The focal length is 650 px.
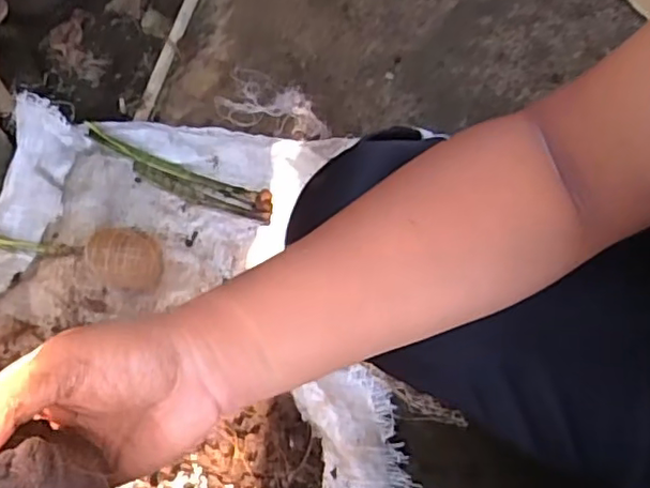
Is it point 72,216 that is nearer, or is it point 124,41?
point 72,216

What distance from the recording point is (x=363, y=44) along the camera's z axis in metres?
1.035

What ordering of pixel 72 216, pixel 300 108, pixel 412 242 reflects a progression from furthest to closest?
pixel 300 108 → pixel 72 216 → pixel 412 242

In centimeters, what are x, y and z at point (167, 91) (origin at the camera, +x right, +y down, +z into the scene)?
(-24.3, -23.4, 98.5)

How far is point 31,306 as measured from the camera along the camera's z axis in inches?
32.04

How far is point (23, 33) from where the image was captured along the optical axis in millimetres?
956

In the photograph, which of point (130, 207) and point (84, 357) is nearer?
point (84, 357)

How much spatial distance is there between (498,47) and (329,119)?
28.6 centimetres

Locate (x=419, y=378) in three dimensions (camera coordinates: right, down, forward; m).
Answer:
(0.068, 0.098, 0.476)

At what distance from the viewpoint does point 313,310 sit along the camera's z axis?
0.338 m

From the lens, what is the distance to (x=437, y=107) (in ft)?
3.204

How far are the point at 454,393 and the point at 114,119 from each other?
682mm

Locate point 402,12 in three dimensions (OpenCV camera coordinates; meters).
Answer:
(0.118, -0.364, 1.056)

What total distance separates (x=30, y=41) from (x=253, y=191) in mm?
419

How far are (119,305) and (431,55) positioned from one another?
0.599m

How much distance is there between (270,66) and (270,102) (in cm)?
7.3

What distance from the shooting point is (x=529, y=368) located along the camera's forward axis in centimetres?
47.2

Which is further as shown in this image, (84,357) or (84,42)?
(84,42)

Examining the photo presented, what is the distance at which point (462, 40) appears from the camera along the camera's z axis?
103.5cm

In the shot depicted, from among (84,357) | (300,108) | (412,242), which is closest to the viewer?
(84,357)

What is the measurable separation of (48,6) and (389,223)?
91.3cm

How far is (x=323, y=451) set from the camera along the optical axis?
74.1 centimetres

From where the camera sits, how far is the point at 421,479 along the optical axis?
72.8cm
